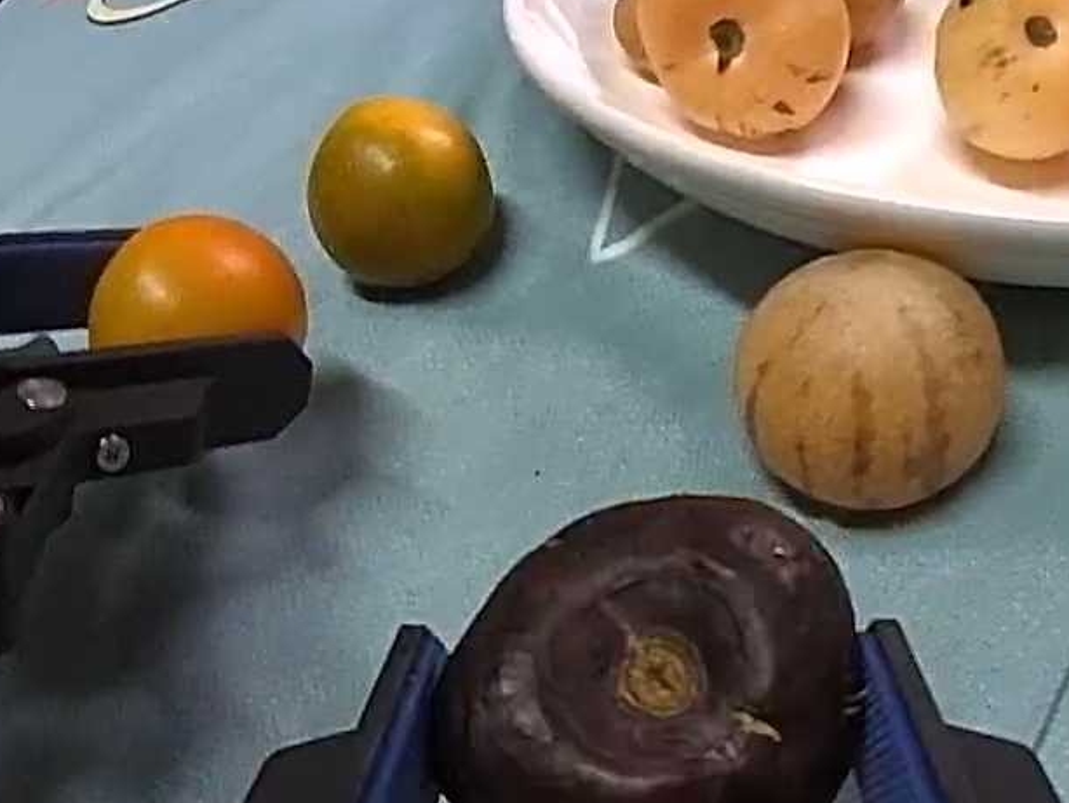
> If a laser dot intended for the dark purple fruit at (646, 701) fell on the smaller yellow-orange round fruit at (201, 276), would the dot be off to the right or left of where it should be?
left
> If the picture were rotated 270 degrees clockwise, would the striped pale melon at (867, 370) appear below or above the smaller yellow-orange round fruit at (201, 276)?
above
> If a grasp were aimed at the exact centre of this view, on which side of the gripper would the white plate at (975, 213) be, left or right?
right
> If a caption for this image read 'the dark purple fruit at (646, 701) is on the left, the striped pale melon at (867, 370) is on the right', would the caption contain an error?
no
